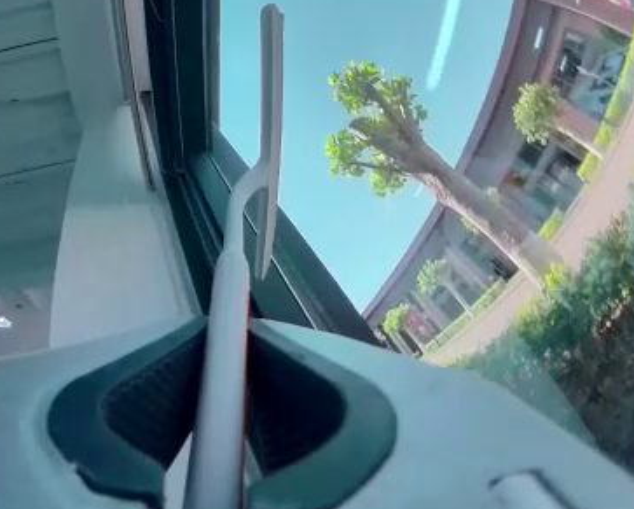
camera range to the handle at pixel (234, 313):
10 cm
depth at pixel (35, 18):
40 cm
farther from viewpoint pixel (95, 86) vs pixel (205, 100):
Pixel (95, 86)
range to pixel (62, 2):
39 cm
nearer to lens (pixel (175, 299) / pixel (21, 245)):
Pixel (175, 299)
